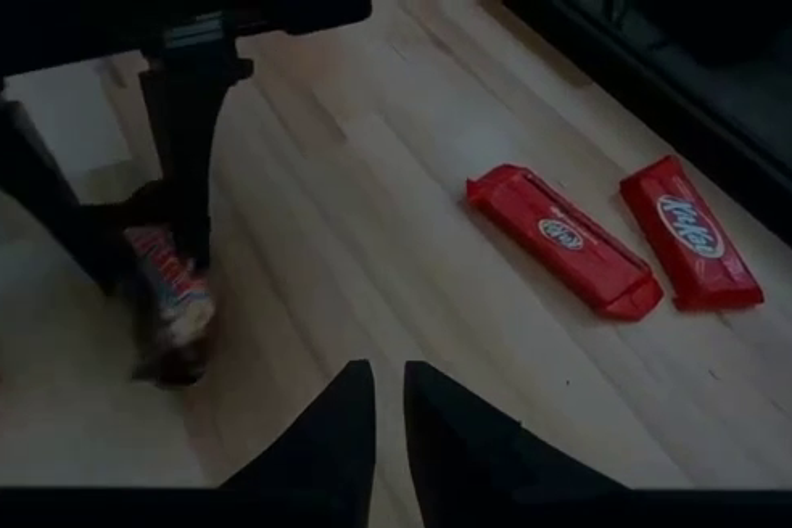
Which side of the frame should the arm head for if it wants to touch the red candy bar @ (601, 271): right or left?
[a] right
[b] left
a

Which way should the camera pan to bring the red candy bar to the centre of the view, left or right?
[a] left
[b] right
b

